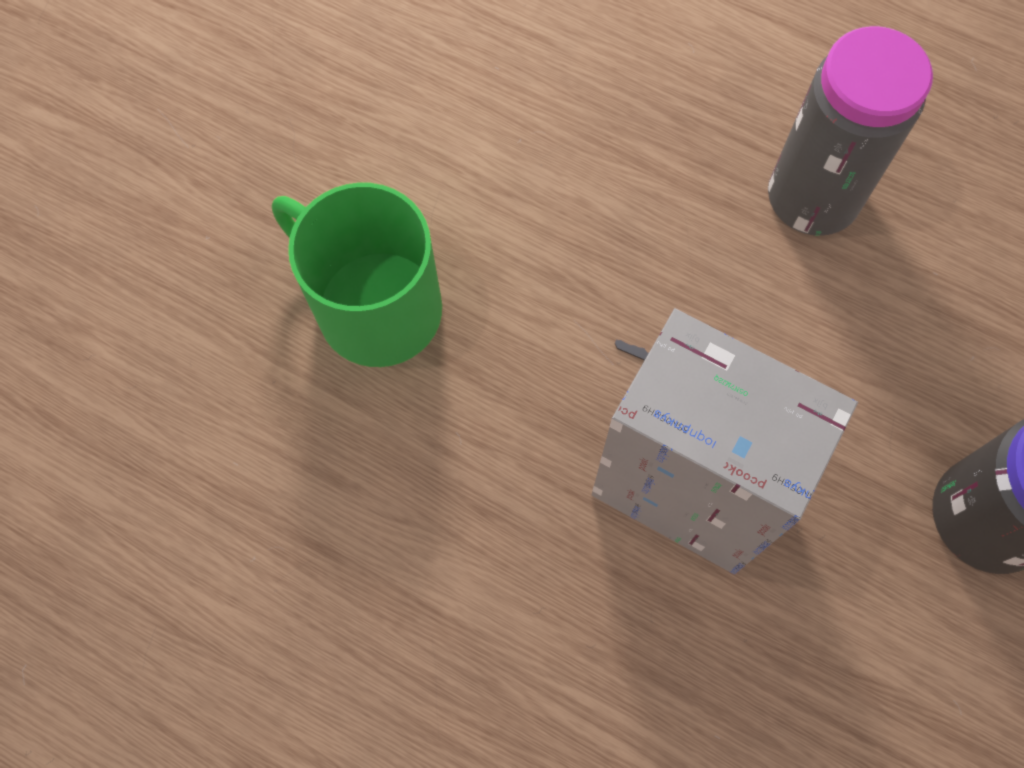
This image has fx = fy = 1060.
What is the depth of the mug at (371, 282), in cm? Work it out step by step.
Real size ≈ 12.2 cm
Edge pixels: (339, 186), (399, 363)
Size in pixels = √((399 − 339)² + (363 − 186)²) = 187 px
Distance from the camera = focal length × real size / size in pixels = 1060 × 12.2 / 187 = 69.2 cm
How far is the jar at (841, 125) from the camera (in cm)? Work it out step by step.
Real size ≈ 6.4 cm
Edge pixels: (803, 102), (892, 158)
Size in pixels = √((892 − 803)² + (158 − 102)²) = 105 px
Distance from the camera = focal length × real size / size in pixels = 1060 × 6.4 / 105 = 64.6 cm
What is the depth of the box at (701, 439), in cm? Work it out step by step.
Real size ≈ 10.0 cm
Edge pixels: (623, 399), (811, 496)
Size in pixels = √((811 − 623)² + (496 − 399)²) = 212 px
Distance from the camera = focal length × real size / size in pixels = 1060 × 10.0 / 212 = 50.0 cm
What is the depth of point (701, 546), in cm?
64.1
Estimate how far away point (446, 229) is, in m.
0.74
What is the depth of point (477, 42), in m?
0.79
